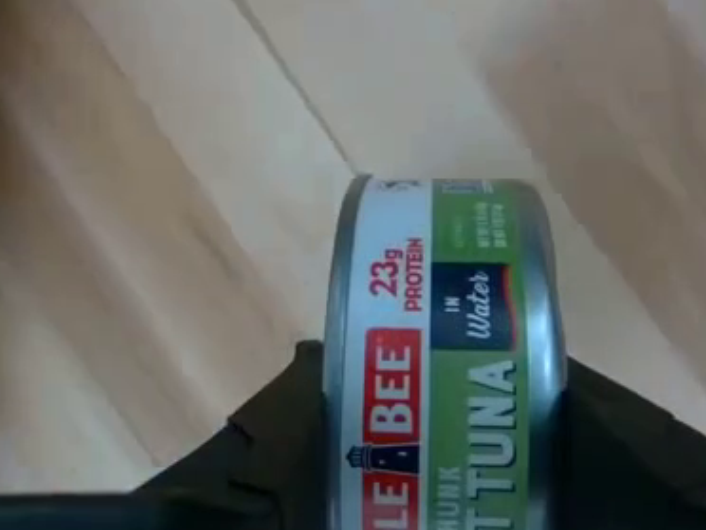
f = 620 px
Prompt: In the actual world, pixel (479, 443) is how far from pixel (196, 126)? Roughly is fine.
Response: around 0.14 m

Prompt: Say how far pixel (526, 453) is from pixel (687, 208). Roughly is fine.
Response: around 0.10 m

Prompt: From the viewpoint of this shot, is pixel (232, 291) under 0.089 m away? Answer yes or no.
Response: no

Prompt: depth from camera for pixel (687, 208)
Roughly is fine.
Response: around 0.15 m

Prompt: Tell me how far into the scene pixel (526, 453) sits, measured from the camera. Roughly is fine.
Response: around 0.08 m

Prompt: Find the distance between pixel (393, 46) and pixel (232, 291). Roughly is fine.
Response: around 0.09 m

